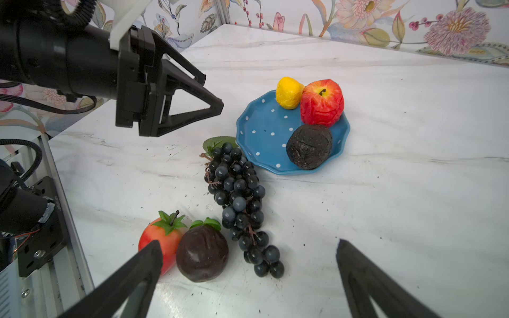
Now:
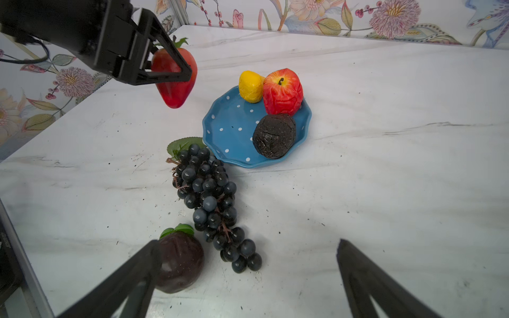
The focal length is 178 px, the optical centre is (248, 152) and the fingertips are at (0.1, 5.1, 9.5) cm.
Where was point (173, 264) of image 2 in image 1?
[202, 256]
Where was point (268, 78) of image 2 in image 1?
[309, 87]
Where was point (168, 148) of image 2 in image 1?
[204, 144]
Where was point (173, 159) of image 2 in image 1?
[206, 155]
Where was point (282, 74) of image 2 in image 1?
[324, 85]
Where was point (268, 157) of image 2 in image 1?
[301, 167]
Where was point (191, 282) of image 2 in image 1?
[215, 276]
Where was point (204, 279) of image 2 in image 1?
[226, 275]
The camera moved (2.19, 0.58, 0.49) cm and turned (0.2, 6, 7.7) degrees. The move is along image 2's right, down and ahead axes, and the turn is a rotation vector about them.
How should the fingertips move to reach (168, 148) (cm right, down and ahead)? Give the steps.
Match in image 1: (204, 144)
Lens distortion: small
Without the rotation = (204, 144) rotated by (-0.2, -6, -7.7) degrees = (183, 152)
Disparity in x = 183 - 168 = 15 px
Pixels from centre = 183 - 248 = -65 px
Depth = (focal length * move right - pixels from centre * move ahead) / disparity = (178 * 2.19 - (-65) * 0.49) / 15 = (389.82 - (-31.85)) / 15 = 421.67 / 15 = 28.1 cm
Right of the camera = (x - centre x) * depth / focal length = (168 - 248) * 28.1 / 178 = -12.6 cm
Down from the camera = (y - centre y) * depth / focal length = (148 - 152) * 28.1 / 178 = -0.6 cm
Offset = (right, down, depth) - fingertips = (-12.6, -0.6, 28.1) - (0.1, 5.1, 9.5) = (-12.7, -5.7, 18.6) cm
Would the fingertips close on that exact spot? no
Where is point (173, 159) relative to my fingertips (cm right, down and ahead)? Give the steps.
Match in image 1: (206, 155)
Lens distortion: small
Without the rotation = (206, 155) rotated by (-0.2, -6, -7.7) degrees = (187, 163)
Disparity in x = 187 - 173 = 14 px
Pixels from centre = 187 - 248 = -61 px
Depth = (focal length * move right - pixels from centre * move ahead) / disparity = (178 * 2.19 - (-61) * 0.49) / 14 = (389.82 - (-29.89)) / 14 = 419.71 / 14 = 30.0 cm
Right of the camera = (x - centre x) * depth / focal length = (173 - 248) * 30.0 / 178 = -12.6 cm
Down from the camera = (y - centre y) * depth / focal length = (159 - 152) * 30.0 / 178 = 1.2 cm
Offset = (right, down, depth) - fingertips = (-12.6, 1.2, 30.0) - (0.1, 5.1, 9.5) = (-12.7, -3.9, 20.5) cm
Would the fingertips close on that exact spot? no
